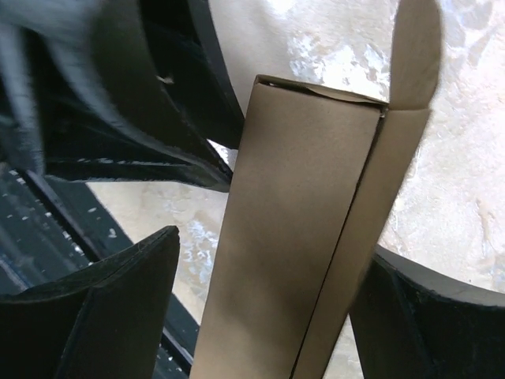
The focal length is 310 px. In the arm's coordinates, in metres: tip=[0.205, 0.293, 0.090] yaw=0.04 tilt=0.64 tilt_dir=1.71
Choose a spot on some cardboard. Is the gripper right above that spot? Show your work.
Cardboard: pixel (327, 153)
Where the gripper would land: (255, 231)
Offset right in the picture: about 0.028 m
Offset up in the picture: about 0.041 m
Picture right, in the arm's axes = (cos(yaw), sin(yaw)) = (cos(0.04), sin(0.04)) = (0.999, 0.040)
Picture up, in the arm's axes = (-sin(yaw), cos(yaw)) = (-0.040, 0.999)
Move = offset right * picture right + offset up * picture up = 0.028 * (0.999, 0.040) + 0.041 * (-0.040, 0.999) = (0.026, 0.042) m
Goal = tip + move = (0.205, 0.293) + (0.026, 0.042) = (0.231, 0.335) m
Distance to move = sqrt(0.026^2 + 0.042^2) = 0.049 m
Lined up (within 0.02 m)? 0.049 >= 0.02, so no
